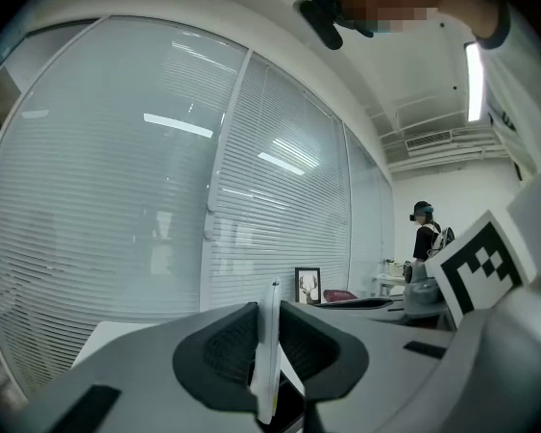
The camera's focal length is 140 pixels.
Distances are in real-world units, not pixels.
The Euclidean distance from the point at (325, 236) to the point at (276, 135) measures 68.9 centimeters.
The point at (370, 128) has a depth from the camera of 210.3 centimeters.
A straight line from the point at (399, 245) to the point at (311, 206) would be 264.4 centimeters long.
The camera is separated from the point at (325, 236) by 92.3 centimeters.
The point at (379, 272) sits 161.4 centimeters from the camera.
From where the picture was taken, the point at (311, 206) is about 86.9 centimeters away.
